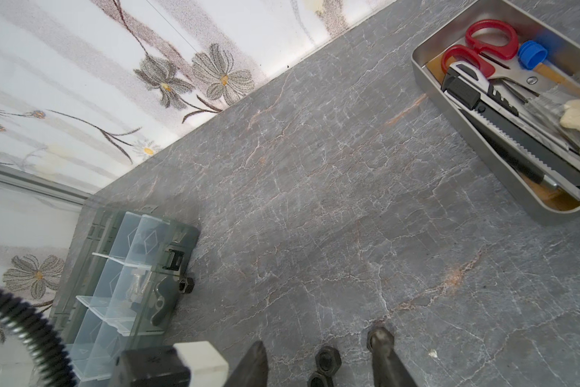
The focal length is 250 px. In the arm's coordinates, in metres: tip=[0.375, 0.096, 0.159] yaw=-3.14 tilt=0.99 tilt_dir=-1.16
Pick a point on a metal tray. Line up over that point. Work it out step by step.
Metal tray: at (570, 57)
Going straight down, the gripper lands at: (406, 339)
Error right in the image ≈ 0.159 m
Error up in the image ≈ 0.192 m
Image right, in the arm's axes = (cos(yaw), sin(yaw)) = (cos(-3.14), sin(-3.14)) = (-1.000, -0.002)
Image up, in the arm's axes = (-sin(yaw), cos(yaw)) = (0.002, -1.000)
Move = error right × image right + error up × image up = 0.159 × (-1.000, -0.002) + 0.192 × (0.002, -1.000) = (-0.159, -0.192) m
New position = tip + move = (0.375, 0.096) + (-0.159, -0.192) = (0.216, -0.096) m
Length of the move = √((-0.159)² + (-0.192)²) = 0.249 m
Lined up already (within 0.02 m)? 0.249 ≥ 0.02, so no
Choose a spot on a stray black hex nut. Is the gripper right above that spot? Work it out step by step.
Stray black hex nut: at (320, 383)
Going straight down, the gripper lands at: (406, 339)
Error right in the image ≈ -0.081 m
Error up in the image ≈ -0.035 m
Image right, in the arm's axes = (cos(yaw), sin(yaw)) = (cos(-3.14), sin(-3.14)) = (-1.000, -0.002)
Image up, in the arm's axes = (-sin(yaw), cos(yaw)) = (0.002, -1.000)
Move = error right × image right + error up × image up = -0.081 × (-1.000, -0.002) + (-0.035) × (0.002, -1.000) = (0.081, 0.035) m
New position = tip + move = (0.375, 0.096) + (0.081, 0.035) = (0.456, 0.131) m
Length of the move = √(0.081² + 0.035²) = 0.088 m
Lined up (within 0.02 m)? 0.088 ≥ 0.02, so no
